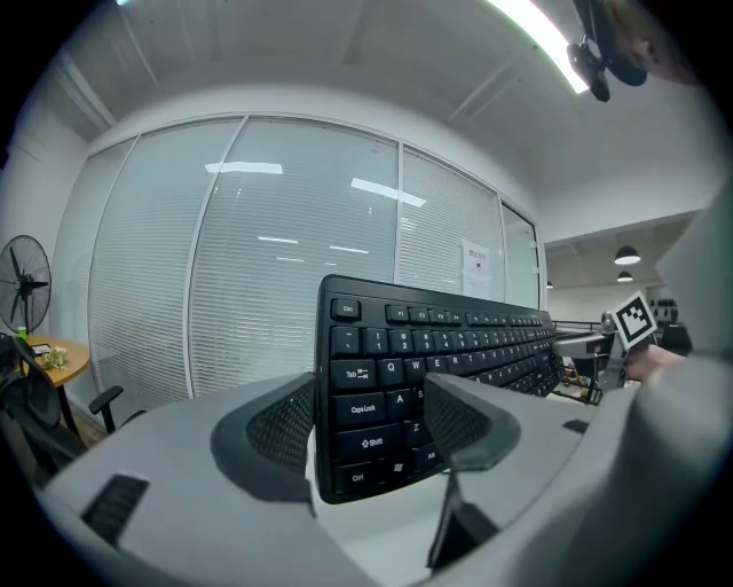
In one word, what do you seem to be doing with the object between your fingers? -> Gripping
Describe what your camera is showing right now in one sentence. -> A gripper with dark textured fingers is holding a black keyboard in an office-like room with glass partitions, blinds, a black fan and a wooden table in the background.
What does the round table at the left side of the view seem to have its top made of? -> The tabletop seems to be made of wood or a wood-look material.
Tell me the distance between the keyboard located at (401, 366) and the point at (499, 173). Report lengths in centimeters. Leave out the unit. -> 236.0
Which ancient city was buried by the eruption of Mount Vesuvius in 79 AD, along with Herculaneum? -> Pompeii
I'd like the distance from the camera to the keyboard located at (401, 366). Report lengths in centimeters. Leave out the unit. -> 9.7
